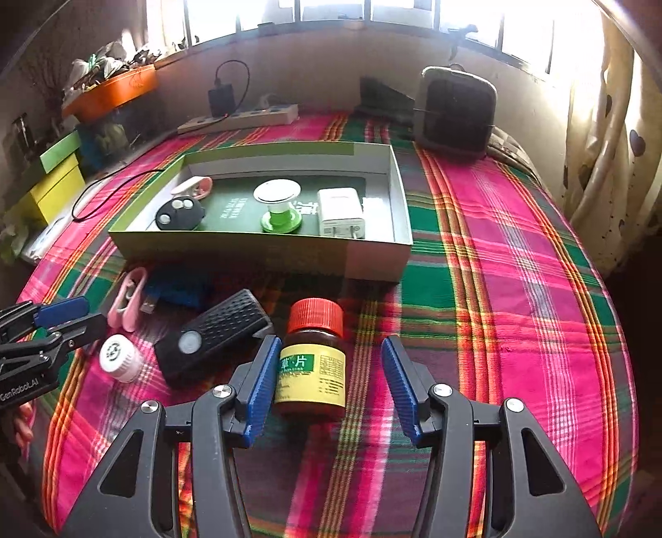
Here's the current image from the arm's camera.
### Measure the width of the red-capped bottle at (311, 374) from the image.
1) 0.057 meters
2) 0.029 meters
2

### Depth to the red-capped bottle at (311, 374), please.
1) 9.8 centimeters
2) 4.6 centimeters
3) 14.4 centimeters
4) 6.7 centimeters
1

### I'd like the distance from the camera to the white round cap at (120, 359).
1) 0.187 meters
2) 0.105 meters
2

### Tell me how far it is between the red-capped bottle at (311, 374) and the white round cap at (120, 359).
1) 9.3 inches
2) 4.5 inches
2

